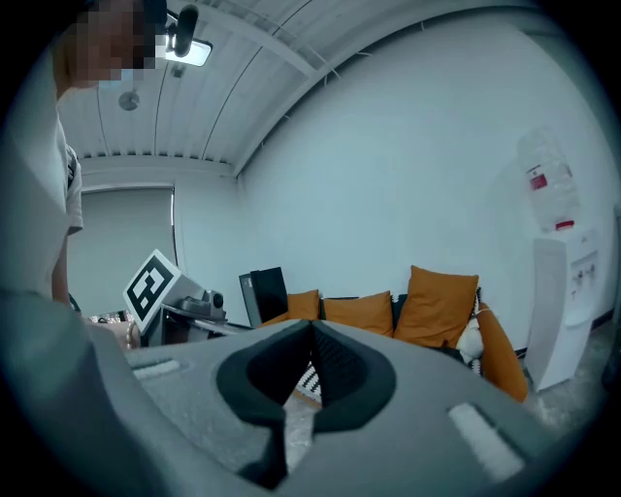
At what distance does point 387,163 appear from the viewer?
2.924 ft

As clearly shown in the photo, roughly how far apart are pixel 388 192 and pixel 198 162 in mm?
2695

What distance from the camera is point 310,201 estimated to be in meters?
1.38

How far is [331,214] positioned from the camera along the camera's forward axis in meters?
1.24

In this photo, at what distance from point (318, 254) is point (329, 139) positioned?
1095 mm

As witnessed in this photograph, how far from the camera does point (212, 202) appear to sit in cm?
199.4

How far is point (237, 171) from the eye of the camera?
2.19 m

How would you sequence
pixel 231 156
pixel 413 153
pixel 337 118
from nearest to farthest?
1. pixel 413 153
2. pixel 337 118
3. pixel 231 156

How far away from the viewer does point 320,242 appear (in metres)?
1.34

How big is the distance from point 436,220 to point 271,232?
5.563 ft

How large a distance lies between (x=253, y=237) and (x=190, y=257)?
37.26 inches

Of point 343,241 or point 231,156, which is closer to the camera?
point 343,241

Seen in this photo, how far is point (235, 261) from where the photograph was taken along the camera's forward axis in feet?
6.82

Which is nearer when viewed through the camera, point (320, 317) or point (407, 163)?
point (407, 163)

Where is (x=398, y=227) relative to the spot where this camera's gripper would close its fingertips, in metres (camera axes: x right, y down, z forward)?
(0.594, -0.191, 0.793)

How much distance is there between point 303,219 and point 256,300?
39.08 inches

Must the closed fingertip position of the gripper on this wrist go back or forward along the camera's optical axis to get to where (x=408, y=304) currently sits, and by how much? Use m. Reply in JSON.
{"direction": "forward", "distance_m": 0.651}

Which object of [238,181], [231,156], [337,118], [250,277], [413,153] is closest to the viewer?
[413,153]

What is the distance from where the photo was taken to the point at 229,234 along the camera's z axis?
6.889 feet

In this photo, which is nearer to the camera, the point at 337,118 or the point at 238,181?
the point at 337,118

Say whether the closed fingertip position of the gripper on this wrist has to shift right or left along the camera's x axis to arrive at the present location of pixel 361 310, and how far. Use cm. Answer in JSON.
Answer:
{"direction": "right", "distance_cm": 34.7}

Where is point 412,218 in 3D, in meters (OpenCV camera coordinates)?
(0.659, -0.190, 0.831)

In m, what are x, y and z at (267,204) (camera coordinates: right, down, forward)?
(-0.582, -0.583, 1.863)

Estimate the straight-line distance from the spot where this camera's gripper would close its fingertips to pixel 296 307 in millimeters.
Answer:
1394

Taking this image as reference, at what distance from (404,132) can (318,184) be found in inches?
32.42

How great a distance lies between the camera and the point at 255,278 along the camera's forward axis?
5.027 ft

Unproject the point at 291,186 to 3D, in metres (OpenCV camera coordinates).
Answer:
(-0.215, -0.675, 1.538)
